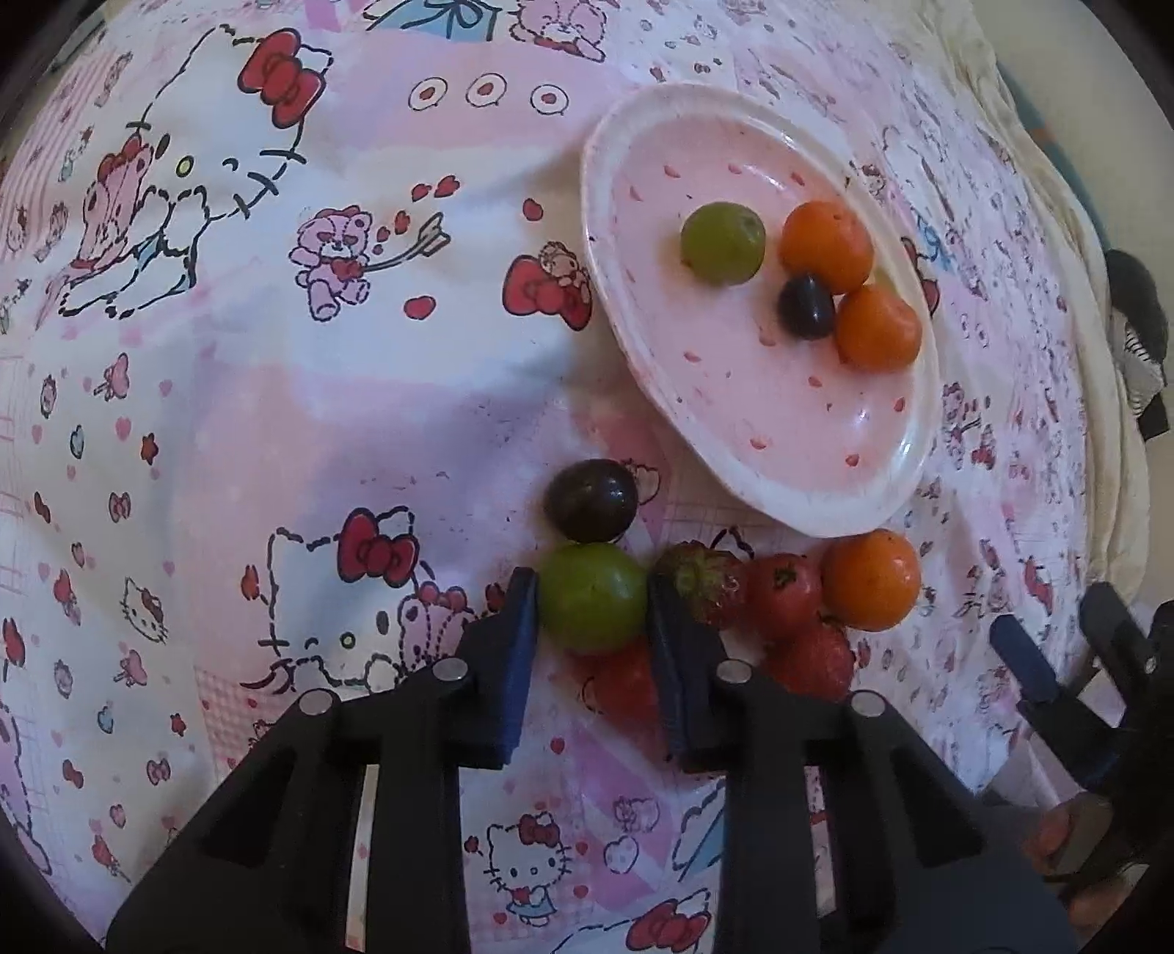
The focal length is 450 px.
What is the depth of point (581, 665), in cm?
12.4
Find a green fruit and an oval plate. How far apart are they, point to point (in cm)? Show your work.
Green fruit: at (593, 594), depth ≈ 10.7 cm
Oval plate: at (825, 445), depth ≈ 17.1 cm
Offset across the image ≈ 10.6 cm
Depth offset = 17.1 - 10.7 = 6.4 cm
Straight-line distance = √(offset across the image² + depth offset²) = √(10.6² + 6.4²) = 12.4 cm
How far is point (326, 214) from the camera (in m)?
0.10
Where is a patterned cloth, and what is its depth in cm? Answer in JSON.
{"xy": [307, 349], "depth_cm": 9.1}
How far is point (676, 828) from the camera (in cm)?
10.6
